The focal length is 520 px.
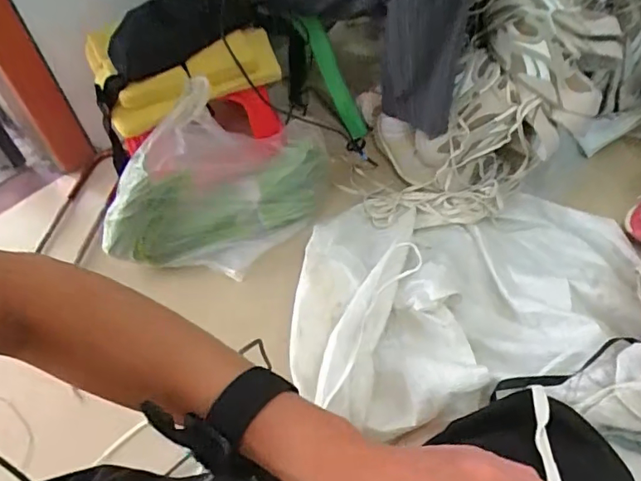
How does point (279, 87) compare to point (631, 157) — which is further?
point (279, 87)

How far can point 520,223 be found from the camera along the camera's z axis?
2.954 ft

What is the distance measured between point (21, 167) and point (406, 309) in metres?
0.95

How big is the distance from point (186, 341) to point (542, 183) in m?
0.92

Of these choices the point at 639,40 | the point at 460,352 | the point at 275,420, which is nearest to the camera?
the point at 275,420

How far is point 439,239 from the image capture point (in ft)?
2.97

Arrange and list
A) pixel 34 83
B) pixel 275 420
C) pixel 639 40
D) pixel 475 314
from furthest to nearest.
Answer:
1. pixel 34 83
2. pixel 639 40
3. pixel 475 314
4. pixel 275 420

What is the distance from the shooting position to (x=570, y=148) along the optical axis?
986 millimetres

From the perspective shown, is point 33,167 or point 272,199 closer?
point 272,199

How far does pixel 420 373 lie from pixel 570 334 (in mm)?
223

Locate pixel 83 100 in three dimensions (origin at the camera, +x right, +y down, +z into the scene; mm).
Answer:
(-491, -291, 1117)

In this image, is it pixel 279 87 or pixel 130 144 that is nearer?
pixel 130 144

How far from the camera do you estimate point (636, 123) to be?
3.380 feet

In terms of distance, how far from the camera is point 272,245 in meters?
0.95

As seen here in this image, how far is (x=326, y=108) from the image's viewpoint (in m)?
1.18

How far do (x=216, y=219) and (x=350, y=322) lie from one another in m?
0.33

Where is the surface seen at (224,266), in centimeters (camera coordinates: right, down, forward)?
(-16.9, 4.6, 93.1)

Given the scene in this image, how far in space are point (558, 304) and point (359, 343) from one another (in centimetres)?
31.0

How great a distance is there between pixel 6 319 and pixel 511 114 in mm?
812

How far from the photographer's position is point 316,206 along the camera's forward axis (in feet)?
3.27

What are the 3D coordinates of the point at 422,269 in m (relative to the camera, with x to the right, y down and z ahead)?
(0.164, 0.046, 0.817)

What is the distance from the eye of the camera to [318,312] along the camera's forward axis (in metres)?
0.83

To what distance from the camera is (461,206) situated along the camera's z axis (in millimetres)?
908
